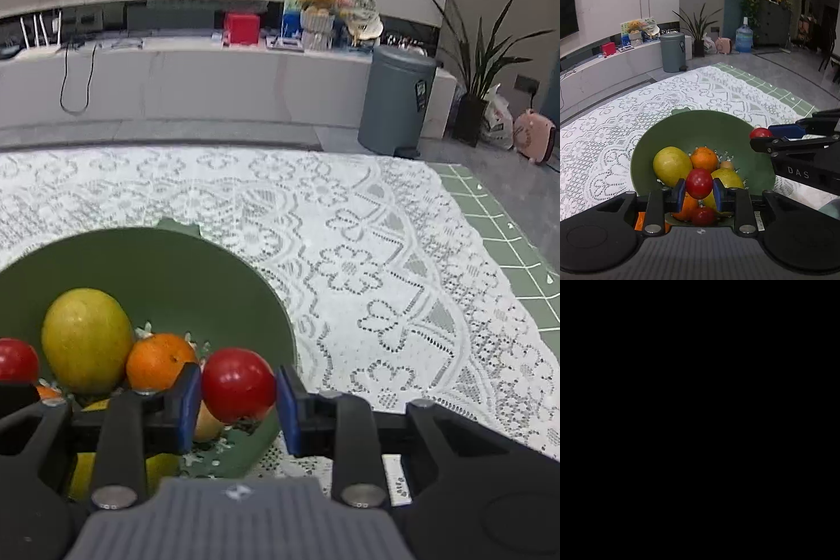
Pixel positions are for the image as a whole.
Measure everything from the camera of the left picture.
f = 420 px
Question: If you measured from the camera, how much farther would point x=279, y=246 be than the green colander bowl seen at x=144, y=267?
A: 126 mm
B: 182 mm
C: 262 mm
Answer: A

Question: How far does the grey bin seen at x=396, y=102 lie from the point of view of this shot?
A: 1424 mm
B: 664 mm
C: 3052 mm
D: 310 mm
Answer: A

Question: What distance is the green checked mat seen at x=546, y=300 from the camera at?
A: 662 mm
B: 389 mm
Answer: B

Question: What distance is point x=49, y=508 from the camera at?
A: 14 mm
B: 32 mm
C: 48 mm
D: 21 mm
Answer: C

Question: distance the green colander bowl seen at x=144, y=267 and the green checked mat seen at x=546, y=300
A: 213 mm
B: 395 mm
Answer: B

